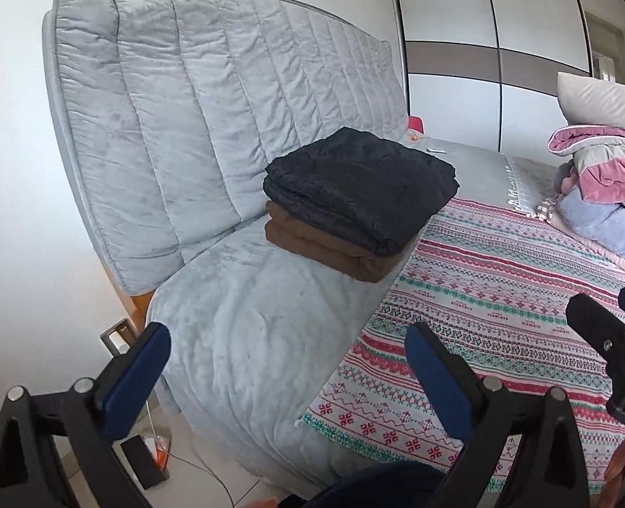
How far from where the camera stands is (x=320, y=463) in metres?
0.28

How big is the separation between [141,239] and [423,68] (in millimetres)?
2451

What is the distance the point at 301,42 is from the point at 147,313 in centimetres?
86.8

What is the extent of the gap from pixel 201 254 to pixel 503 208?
896mm

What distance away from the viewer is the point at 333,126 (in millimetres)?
858

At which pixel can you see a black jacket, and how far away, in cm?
(361, 188), 48.1 cm

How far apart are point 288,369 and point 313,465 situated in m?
0.14

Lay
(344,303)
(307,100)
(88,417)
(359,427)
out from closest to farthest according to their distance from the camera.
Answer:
1. (88,417)
2. (359,427)
3. (344,303)
4. (307,100)

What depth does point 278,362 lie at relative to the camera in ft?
1.23

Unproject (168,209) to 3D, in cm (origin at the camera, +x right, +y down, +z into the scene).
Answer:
(-25.9, -8.1, 45.7)

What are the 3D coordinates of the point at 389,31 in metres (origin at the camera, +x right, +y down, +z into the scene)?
(0.623, -1.652, 1.560)

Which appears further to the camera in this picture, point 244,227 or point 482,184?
point 482,184

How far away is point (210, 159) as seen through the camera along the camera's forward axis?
20.42 inches

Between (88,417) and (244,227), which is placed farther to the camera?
(244,227)

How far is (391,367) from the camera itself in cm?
36.2

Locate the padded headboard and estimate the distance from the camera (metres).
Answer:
(215,110), 0.511 metres

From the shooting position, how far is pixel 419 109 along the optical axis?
2.08 m

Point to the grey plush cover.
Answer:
(252,324)

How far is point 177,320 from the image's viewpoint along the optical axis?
0.43 meters

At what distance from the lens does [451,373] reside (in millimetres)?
77
